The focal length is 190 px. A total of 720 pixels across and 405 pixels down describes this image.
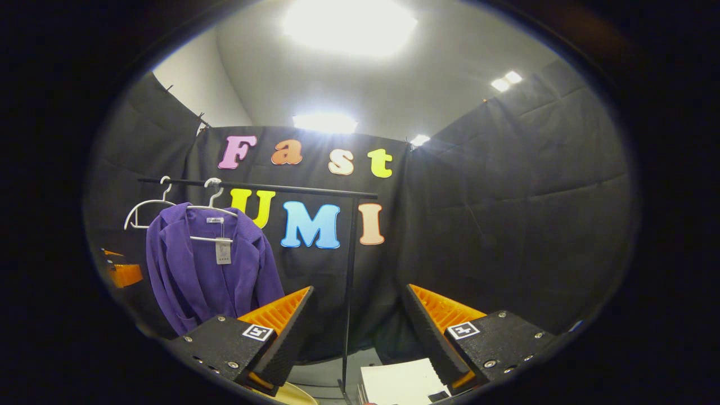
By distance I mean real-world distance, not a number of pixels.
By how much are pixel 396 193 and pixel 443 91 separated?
2247mm

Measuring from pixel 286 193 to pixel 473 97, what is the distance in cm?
309.3

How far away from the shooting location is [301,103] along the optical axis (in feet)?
8.126

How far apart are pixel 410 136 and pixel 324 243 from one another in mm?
3331

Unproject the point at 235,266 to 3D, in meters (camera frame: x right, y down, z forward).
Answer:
(-0.386, 0.209, 0.426)

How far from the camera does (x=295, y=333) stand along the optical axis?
0.080 metres

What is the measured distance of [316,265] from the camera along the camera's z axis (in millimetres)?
1045

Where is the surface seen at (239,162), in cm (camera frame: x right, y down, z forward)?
(-98.4, -40.9, 117.7)

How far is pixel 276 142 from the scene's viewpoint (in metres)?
1.290

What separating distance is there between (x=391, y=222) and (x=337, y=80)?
7.940 feet

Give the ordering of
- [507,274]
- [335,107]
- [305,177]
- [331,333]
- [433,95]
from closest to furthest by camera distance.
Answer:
1. [507,274]
2. [331,333]
3. [305,177]
4. [433,95]
5. [335,107]

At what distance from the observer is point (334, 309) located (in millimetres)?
953

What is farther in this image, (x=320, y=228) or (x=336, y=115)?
(x=336, y=115)

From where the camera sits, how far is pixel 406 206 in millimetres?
1262

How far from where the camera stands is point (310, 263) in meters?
1.038

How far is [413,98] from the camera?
2.329 m

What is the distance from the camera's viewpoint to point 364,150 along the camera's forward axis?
1421 millimetres

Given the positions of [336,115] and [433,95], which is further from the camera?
[336,115]

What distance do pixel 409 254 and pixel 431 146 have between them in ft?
2.928

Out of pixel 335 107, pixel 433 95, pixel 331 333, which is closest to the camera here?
pixel 331 333

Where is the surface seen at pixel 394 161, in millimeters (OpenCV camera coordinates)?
(280, -428, 1442)

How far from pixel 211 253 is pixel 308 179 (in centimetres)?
96.2

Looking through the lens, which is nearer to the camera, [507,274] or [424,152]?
[507,274]
